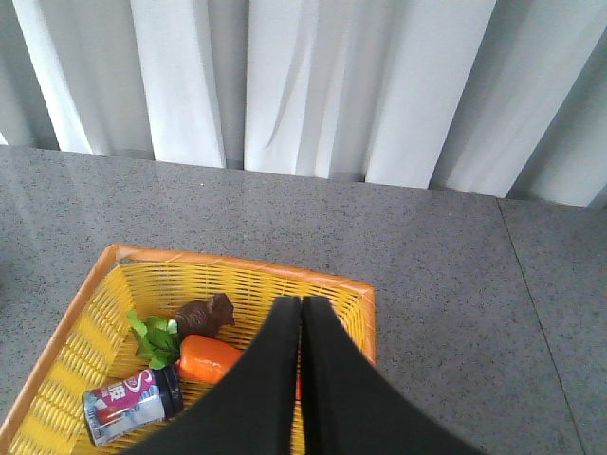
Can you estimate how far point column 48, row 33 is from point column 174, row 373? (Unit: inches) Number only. 16.1
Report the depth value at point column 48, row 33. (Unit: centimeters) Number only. 53.8
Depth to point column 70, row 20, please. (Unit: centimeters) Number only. 54.0
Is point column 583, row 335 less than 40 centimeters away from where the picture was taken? no
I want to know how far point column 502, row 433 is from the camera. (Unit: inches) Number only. 18.7
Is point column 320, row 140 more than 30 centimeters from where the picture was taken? yes
